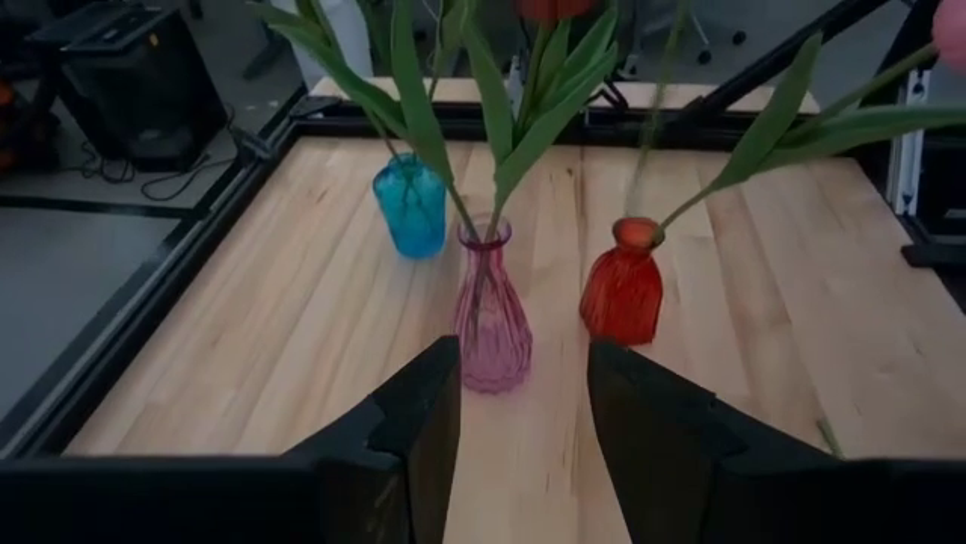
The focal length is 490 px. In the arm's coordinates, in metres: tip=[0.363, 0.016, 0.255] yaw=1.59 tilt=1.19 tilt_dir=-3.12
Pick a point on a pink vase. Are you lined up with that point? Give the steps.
Pink vase: at (491, 325)
Going straight down, the gripper lands: below the image
Offset right in the image: about -0.012 m
Offset up in the image: about 0.180 m
Image right, in the arm's axes = (cos(yaw), sin(yaw)) = (cos(1.59), sin(1.59)) = (-0.019, 1.000)
Image up, in the arm's axes = (-sin(yaw), cos(yaw)) = (-1.000, -0.019)
Move = offset right * image right + offset up * image up = -0.012 * (-0.019, 1.000) + 0.180 * (-1.000, -0.019) = (-0.180, -0.015) m
New position = tip + move = (0.363, 0.016) + (-0.180, -0.015) = (0.183, 0.001) m
Distance to move = sqrt((-0.180)^2 + (-0.015)^2) = 0.181 m
Lined up (within 0.02 m)? 0.181 >= 0.02, so no
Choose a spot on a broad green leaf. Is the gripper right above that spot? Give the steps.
Broad green leaf: at (551, 121)
Going straight down, the gripper lands: below the image
Offset right in the image: about 0.020 m
Offset up in the image: about 0.142 m
Image right, in the arm's axes = (cos(yaw), sin(yaw)) = (cos(1.59), sin(1.59)) = (-0.019, 1.000)
Image up, in the arm's axes = (-sin(yaw), cos(yaw)) = (-1.000, -0.019)
Move = offset right * image right + offset up * image up = 0.020 * (-0.019, 1.000) + 0.142 * (-1.000, -0.019) = (-0.142, 0.017) m
New position = tip + move = (0.363, 0.016) + (-0.142, 0.017) = (0.221, 0.033) m
Distance to move = sqrt((-0.142)^2 + 0.017^2) = 0.143 m
Lined up (within 0.02 m)? 0.143 >= 0.02, so no
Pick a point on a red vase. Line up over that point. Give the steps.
Red vase: at (622, 296)
Going straight down, the gripper lands: below the image
Offset right in the image: about 0.090 m
Offset up in the image: about 0.203 m
Image right, in the arm's axes = (cos(yaw), sin(yaw)) = (cos(1.59), sin(1.59)) = (-0.019, 1.000)
Image up, in the arm's axes = (-sin(yaw), cos(yaw)) = (-1.000, -0.019)
Move = offset right * image right + offset up * image up = 0.090 * (-0.019, 1.000) + 0.203 * (-1.000, -0.019) = (-0.205, 0.086) m
New position = tip + move = (0.363, 0.016) + (-0.205, 0.086) = (0.158, 0.102) m
Distance to move = sqrt((-0.205)^2 + 0.086^2) = 0.222 m
Lined up before moving (within 0.02 m)? 0.222 >= 0.02, so no
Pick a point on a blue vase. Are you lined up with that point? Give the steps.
Blue vase: at (408, 183)
Going straight down, the gripper lands: below the image
Offset right in the image: about -0.086 m
Offset up in the image: about 0.326 m
Image right, in the arm's axes = (cos(yaw), sin(yaw)) = (cos(1.59), sin(1.59)) = (-0.019, 1.000)
Image up, in the arm's axes = (-sin(yaw), cos(yaw)) = (-1.000, -0.019)
Move = offset right * image right + offset up * image up = -0.086 * (-0.019, 1.000) + 0.326 * (-1.000, -0.019) = (-0.324, -0.092) m
New position = tip + move = (0.363, 0.016) + (-0.324, -0.092) = (0.039, -0.076) m
Distance to move = sqrt((-0.324)^2 + (-0.092)^2) = 0.337 m
Lined up (within 0.02 m)? 0.337 >= 0.02, so no
